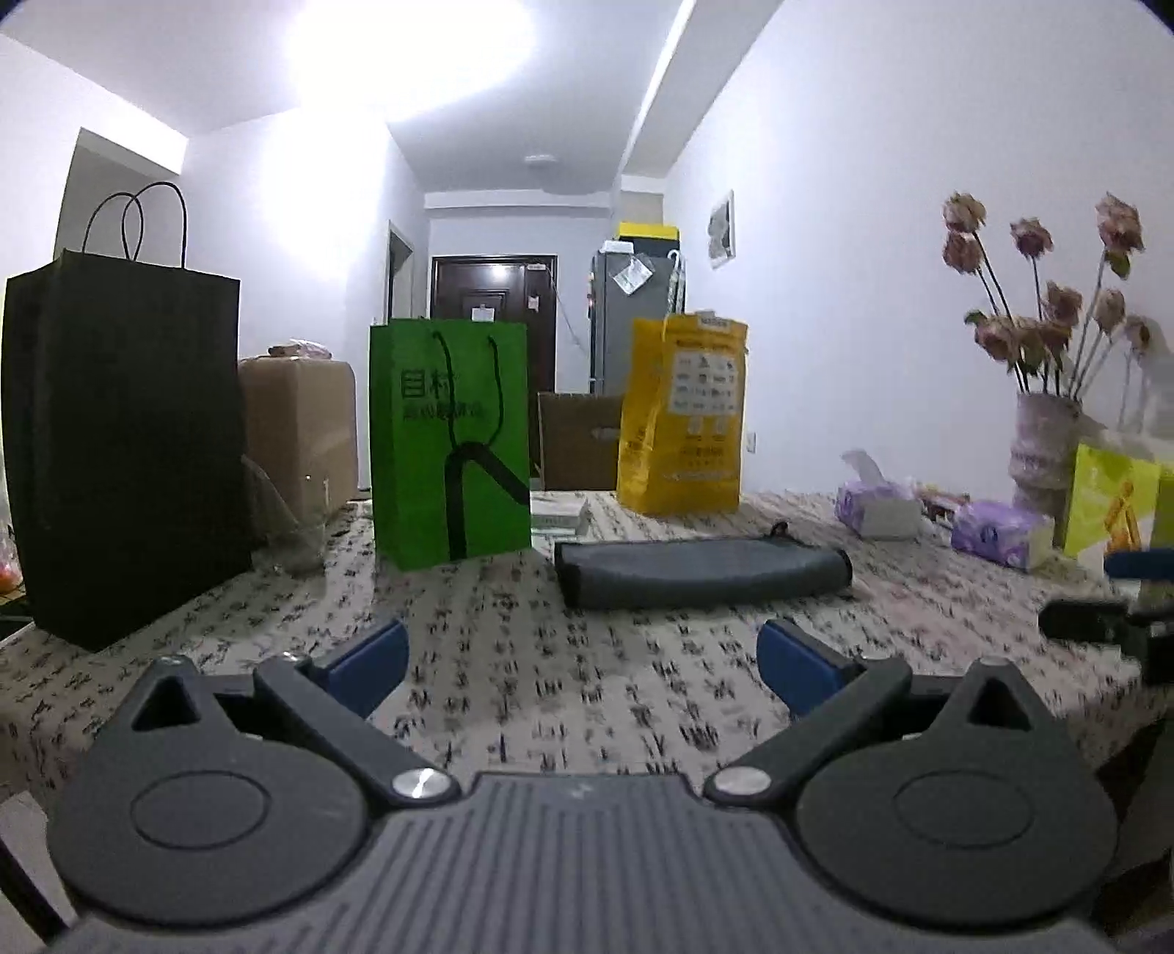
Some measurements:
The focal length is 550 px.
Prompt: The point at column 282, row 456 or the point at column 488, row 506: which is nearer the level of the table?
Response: point at column 488, row 506

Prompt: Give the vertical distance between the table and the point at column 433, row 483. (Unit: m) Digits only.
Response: 0.090

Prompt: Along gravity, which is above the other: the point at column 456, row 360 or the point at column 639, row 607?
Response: point at column 456, row 360

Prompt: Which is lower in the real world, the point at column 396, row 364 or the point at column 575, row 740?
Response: point at column 575, row 740

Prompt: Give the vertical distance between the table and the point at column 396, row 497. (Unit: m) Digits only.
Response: 0.079

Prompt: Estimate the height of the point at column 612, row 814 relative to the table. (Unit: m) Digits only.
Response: 0.159

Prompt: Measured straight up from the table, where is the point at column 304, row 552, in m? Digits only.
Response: 0.019

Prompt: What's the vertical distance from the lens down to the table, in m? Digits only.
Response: 0.206

